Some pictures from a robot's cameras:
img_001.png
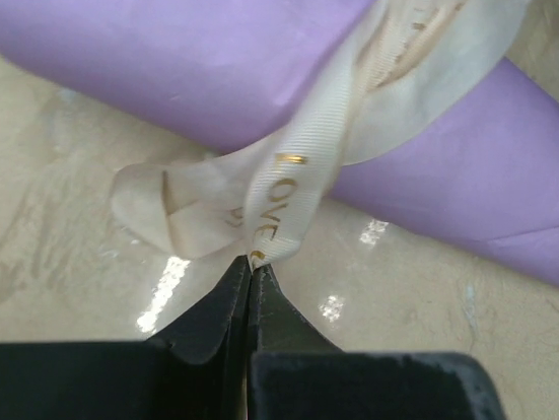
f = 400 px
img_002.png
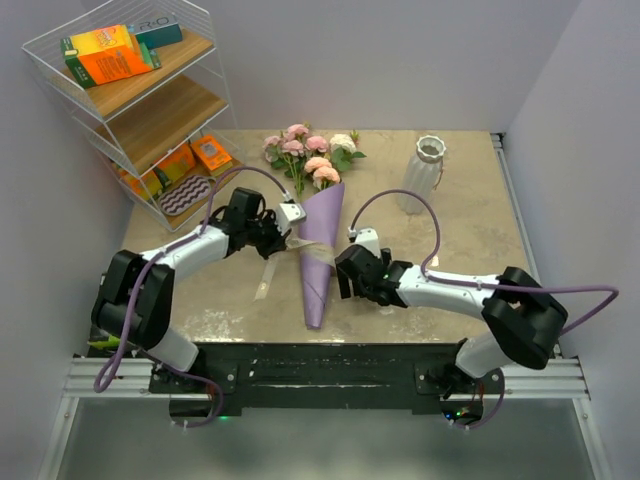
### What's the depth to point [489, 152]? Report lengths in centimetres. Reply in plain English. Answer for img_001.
Roughly 14.4 centimeters.

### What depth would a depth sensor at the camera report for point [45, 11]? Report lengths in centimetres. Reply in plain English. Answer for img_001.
Maybe 11.8 centimeters.

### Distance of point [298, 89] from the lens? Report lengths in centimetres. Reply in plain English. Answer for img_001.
Its depth is about 13.1 centimeters.

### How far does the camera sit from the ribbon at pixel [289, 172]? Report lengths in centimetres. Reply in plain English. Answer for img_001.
Its depth is about 11.5 centimeters.

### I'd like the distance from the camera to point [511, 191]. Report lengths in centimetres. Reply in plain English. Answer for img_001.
Around 15.0 centimeters.

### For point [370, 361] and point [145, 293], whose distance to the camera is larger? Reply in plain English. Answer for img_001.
Point [145, 293] sits farther back.

